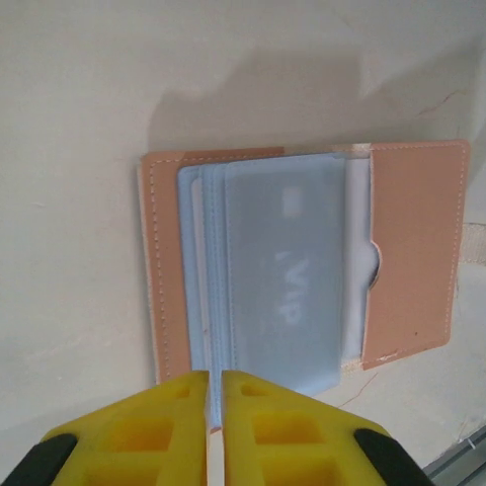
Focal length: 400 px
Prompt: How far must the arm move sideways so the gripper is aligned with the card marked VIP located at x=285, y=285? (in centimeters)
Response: 2.6 centimeters to the right

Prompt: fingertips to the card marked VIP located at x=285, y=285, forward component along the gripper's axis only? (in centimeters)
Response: around 5.5 centimeters

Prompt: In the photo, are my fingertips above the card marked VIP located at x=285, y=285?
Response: no

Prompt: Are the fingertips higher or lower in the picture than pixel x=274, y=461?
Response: higher

